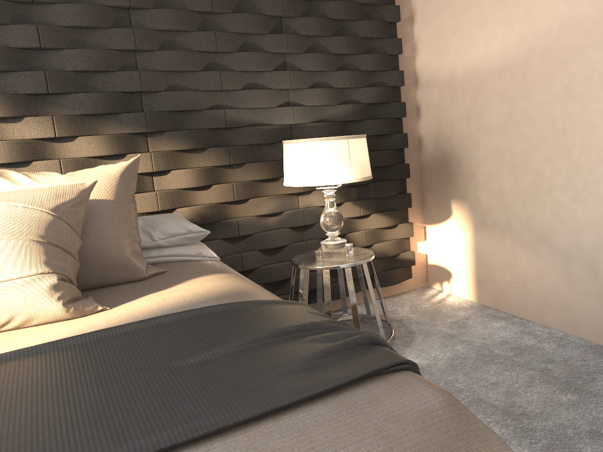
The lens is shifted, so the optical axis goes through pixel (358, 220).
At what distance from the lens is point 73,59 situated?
240 centimetres

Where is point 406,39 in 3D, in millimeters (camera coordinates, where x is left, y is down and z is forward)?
(-316, -1200, 3430)

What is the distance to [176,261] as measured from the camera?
7.45 ft

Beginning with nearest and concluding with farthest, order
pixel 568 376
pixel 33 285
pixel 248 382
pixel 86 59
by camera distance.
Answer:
pixel 248 382
pixel 33 285
pixel 568 376
pixel 86 59

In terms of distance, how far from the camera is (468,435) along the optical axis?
1003mm

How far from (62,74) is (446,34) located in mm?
2110

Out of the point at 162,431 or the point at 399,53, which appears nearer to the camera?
the point at 162,431

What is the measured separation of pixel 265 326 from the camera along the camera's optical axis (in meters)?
1.36

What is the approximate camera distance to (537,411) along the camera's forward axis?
6.54ft

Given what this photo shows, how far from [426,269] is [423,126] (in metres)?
1.01

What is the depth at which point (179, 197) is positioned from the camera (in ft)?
8.90

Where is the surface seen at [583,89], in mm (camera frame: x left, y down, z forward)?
(-1053, -614, 2424)

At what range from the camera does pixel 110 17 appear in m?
2.46

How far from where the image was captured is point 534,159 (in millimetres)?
2728

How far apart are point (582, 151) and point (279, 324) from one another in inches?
70.6

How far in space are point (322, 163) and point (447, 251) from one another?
4.44 feet

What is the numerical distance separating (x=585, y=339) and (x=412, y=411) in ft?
6.32

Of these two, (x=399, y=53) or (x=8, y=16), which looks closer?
(x=8, y=16)

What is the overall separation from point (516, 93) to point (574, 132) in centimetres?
42

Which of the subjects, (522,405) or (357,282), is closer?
(522,405)

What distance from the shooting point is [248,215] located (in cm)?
292

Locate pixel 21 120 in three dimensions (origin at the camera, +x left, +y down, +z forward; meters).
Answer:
(1.51, -0.45, 2.33)

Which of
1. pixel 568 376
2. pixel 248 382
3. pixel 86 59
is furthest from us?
pixel 86 59
